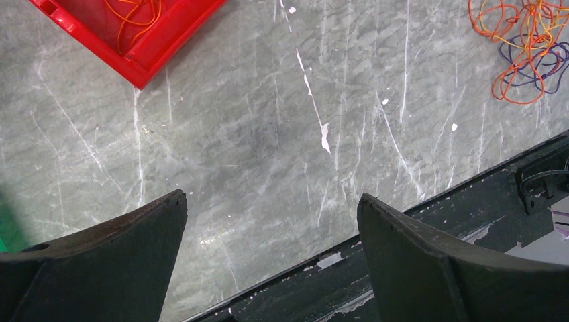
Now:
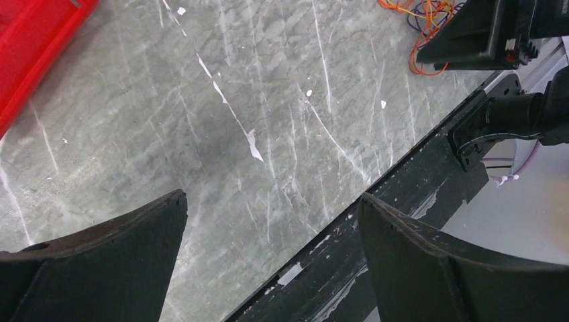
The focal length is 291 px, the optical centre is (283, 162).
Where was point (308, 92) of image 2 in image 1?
[385, 101]
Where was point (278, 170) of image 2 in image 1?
[341, 164]
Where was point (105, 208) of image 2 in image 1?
[196, 159]
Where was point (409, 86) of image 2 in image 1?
[485, 115]
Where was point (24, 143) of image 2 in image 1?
[154, 94]
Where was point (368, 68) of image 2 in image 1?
[447, 90]
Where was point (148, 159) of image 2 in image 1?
[238, 128]
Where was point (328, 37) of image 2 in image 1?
[415, 54]
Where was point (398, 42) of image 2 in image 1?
[484, 70]
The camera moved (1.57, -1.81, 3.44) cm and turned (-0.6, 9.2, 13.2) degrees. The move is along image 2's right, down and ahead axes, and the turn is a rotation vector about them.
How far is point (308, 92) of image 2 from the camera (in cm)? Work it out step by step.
In image 1: (385, 101)
Lens distortion: small
Corrected for the turn = (385, 101) rotated by (0.6, -9.2, -13.2) degrees = (319, 84)
Parallax in x = 319 − 308 = 11 px
Pixels from centre = 319 − 283 = 36 px
Depth = (focal length × move right − pixels from centre × move ahead) / parallax = (291 × 1.57 − 36 × 3.44) / 11 = (456.87 − 123.84) / 11 = 333.03 / 11 = 30.3 cm
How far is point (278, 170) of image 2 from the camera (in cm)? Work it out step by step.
In image 1: (341, 164)
Lens distortion: small
Corrected for the turn = (341, 164) rotated by (0.6, -9.2, -13.2) degrees = (293, 153)
Parallax in y = 153 − 170 = -17 px
Pixels from centre = 153 − 162 = -9 px
Depth = (focal length × move down − pixels from centre × move ahead) / parallax = (291 × (-1.81) − (-9) × 3.44) / (-17) = (-526.71 − (-30.96)) / (-17) = -495.75 / (-17) = 29.2 cm
